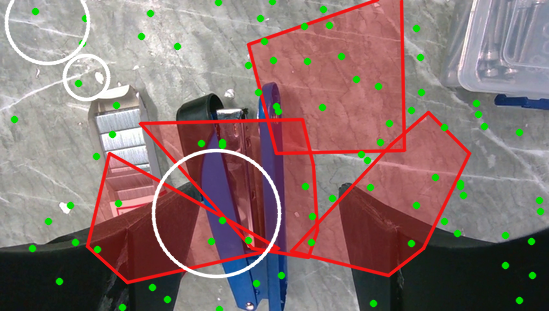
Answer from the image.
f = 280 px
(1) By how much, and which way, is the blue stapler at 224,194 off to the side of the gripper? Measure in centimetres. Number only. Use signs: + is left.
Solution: 2.9
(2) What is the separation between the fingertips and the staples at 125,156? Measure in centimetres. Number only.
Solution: 11.5
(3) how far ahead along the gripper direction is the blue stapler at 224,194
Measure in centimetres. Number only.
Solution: 1.3
